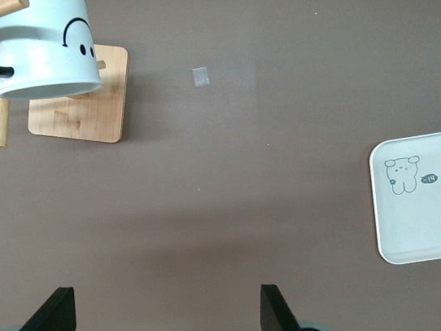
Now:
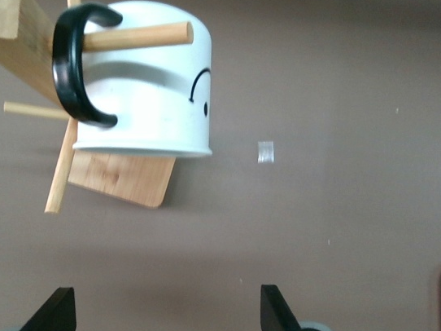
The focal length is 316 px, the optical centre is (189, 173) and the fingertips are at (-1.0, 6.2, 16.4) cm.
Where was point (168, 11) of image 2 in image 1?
out of view
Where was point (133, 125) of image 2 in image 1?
[27, 72]
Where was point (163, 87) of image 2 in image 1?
[39, 40]
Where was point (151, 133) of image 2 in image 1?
[40, 74]
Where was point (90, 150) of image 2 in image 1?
[7, 95]
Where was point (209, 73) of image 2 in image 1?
[82, 21]
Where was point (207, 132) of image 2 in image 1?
[91, 66]
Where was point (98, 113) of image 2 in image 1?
out of view
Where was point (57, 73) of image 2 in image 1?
out of view
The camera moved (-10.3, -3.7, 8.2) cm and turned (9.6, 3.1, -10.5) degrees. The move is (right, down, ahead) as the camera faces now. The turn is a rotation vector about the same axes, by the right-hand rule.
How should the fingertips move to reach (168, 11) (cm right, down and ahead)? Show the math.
Match in image 1: out of view, so can't triangulate
Depth ≈ 18.4 cm
Right of the camera = (x - centre x) · depth / focal length = (168 - 189) · 18.4 / 316 = -1.2 cm
Down from the camera = (y - centre y) · depth / focal length = (11 - 173) · 18.4 / 316 = -9.4 cm
From the fingertips = (right, down, depth) - fingertips = (-1.2, -9.4, 18.4) - (-1.0, 6.2, 16.4) = (-0.2, -15.6, 2.0) cm
If I closed now, would that point be between the fingertips? no
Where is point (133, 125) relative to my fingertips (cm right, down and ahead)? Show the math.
Match in image 1: (27, 72)
Lens distortion: small
With the camera's turn undone = (27, 72) rotated by (-9.6, -3.1, 10.5) degrees = (29, 97)
Disparity in x = 29 - 133 = -104 px
Pixels from centre = 29 - 189 = -160 px
Depth = (focal length · move right - pixels from centre · move ahead) / disparity = (316 · (-10.3) - (-160) · 8.2) / (-104) = (-3254.8 - (-1312)) / (-104) = -1942.8 / (-104) = 18.7 cm
Right of the camera = (x - centre x) · depth / focal length = (133 - 189) · 18.7 / 316 = -3.3 cm
Down from the camera = (y - centre y) · depth / focal length = (125 - 173) · 18.7 / 316 = -2.8 cm
From the fingertips = (right, down, depth) - fingertips = (-3.3, -2.8, 18.7) - (-1.0, 6.2, 16.4) = (-2.3, -9.0, 2.3) cm
If I closed now, would that point be between the fingertips? no
